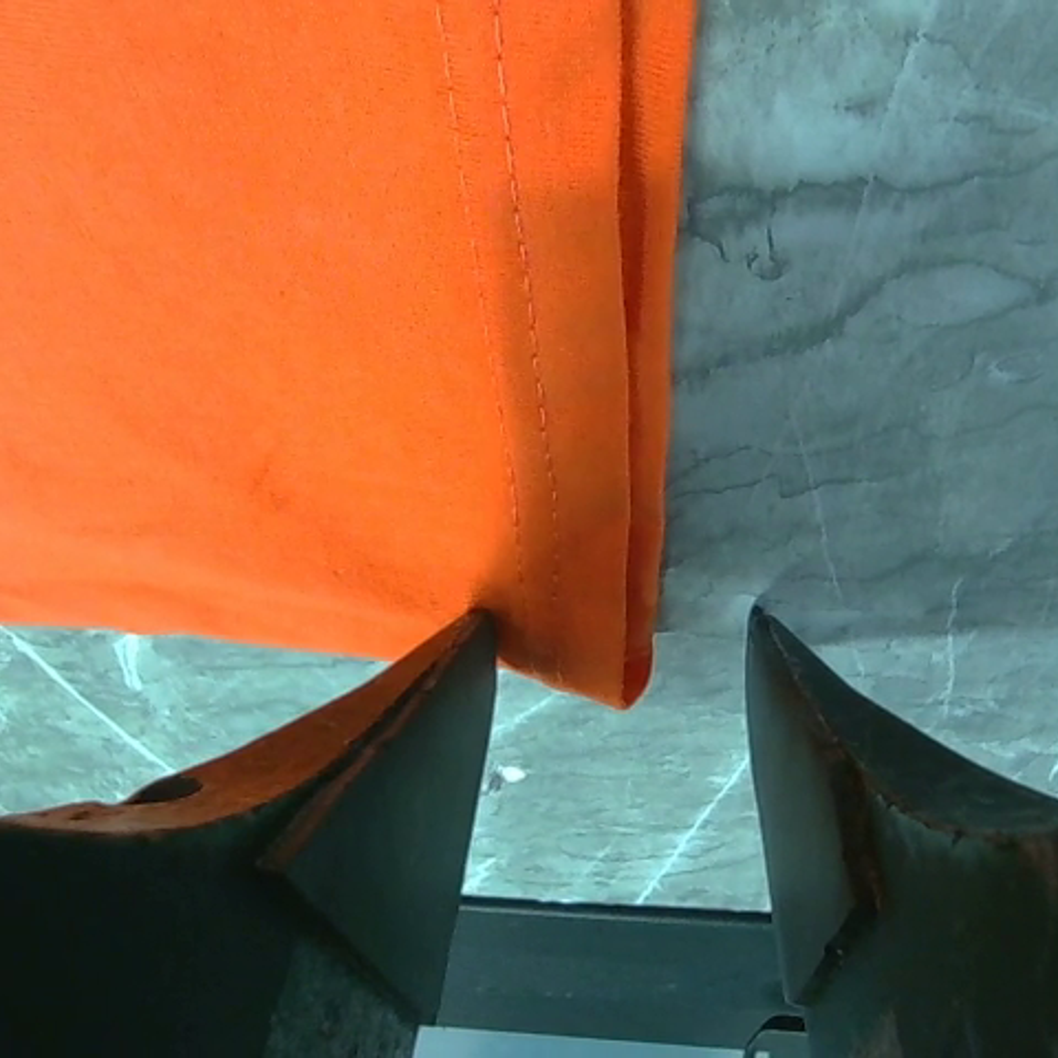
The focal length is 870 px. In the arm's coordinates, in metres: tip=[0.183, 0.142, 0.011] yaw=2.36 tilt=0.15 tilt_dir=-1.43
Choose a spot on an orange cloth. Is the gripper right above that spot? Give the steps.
Orange cloth: at (300, 276)
Spot straight below the gripper: (617, 632)
Gap right in the picture ≈ -0.038 m
Gap up in the picture ≈ 0.065 m
Picture right, in the arm's axes = (cos(yaw), sin(yaw)) = (cos(2.36), sin(2.36)) = (-0.710, 0.704)
Picture up, in the arm's axes = (-sin(yaw), cos(yaw)) = (-0.704, -0.710)
Move = gap right × picture right + gap up × picture up = -0.038 × (-0.710, 0.704) + 0.065 × (-0.704, -0.710) = (-0.019, -0.073) m
Target = tip + move = (0.183, 0.142) + (-0.019, -0.073) = (0.164, 0.069) m
Length of the move = √((-0.019)² + (-0.073)²) = 0.075 m
Lined up (within 0.02 m)? 0.075 ≥ 0.02, so no
